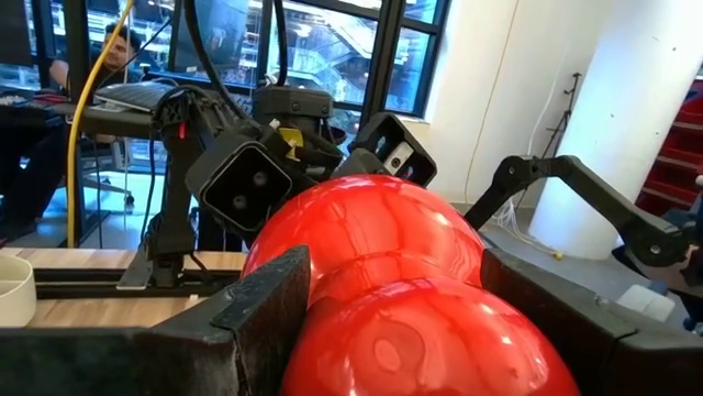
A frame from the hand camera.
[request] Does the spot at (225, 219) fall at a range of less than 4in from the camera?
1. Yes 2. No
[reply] 2. No
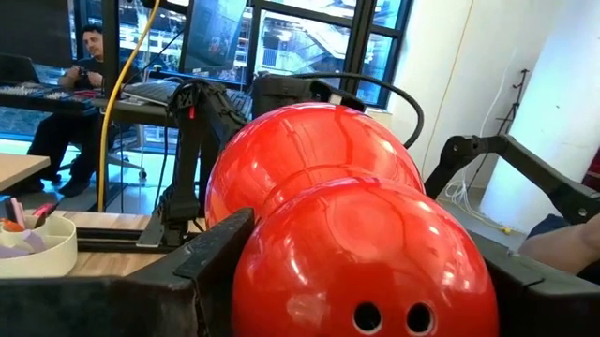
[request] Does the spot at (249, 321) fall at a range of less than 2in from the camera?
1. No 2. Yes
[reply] 1. No
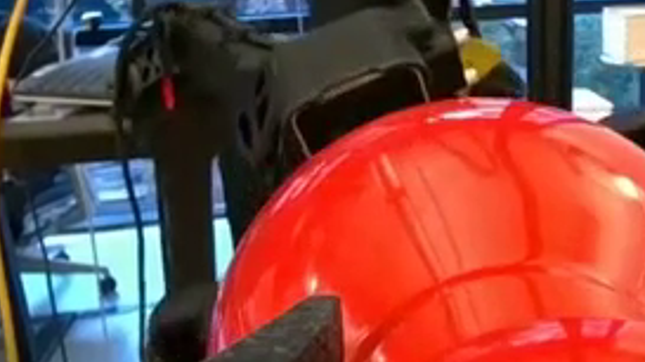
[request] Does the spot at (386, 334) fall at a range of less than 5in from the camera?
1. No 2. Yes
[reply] 2. Yes
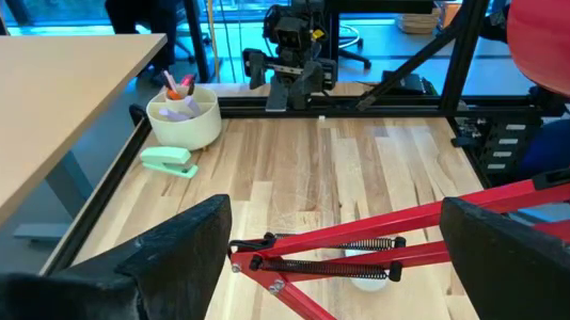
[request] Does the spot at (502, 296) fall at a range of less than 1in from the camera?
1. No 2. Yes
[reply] 1. No
